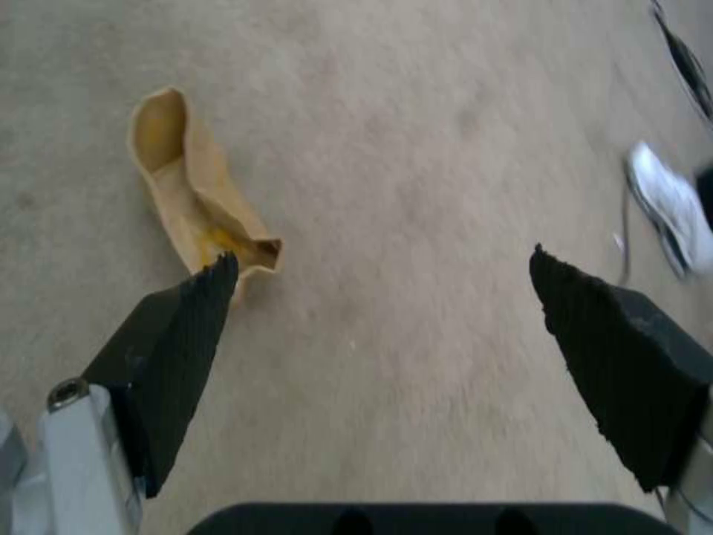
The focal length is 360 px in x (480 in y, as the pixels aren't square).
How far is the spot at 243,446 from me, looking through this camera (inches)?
13.9 inches
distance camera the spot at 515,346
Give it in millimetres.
566 millimetres
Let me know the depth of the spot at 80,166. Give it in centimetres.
35.3 centimetres
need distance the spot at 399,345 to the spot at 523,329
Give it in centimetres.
24.6 centimetres
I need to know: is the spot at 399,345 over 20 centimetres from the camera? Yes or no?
Yes
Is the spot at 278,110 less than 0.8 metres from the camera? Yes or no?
Yes
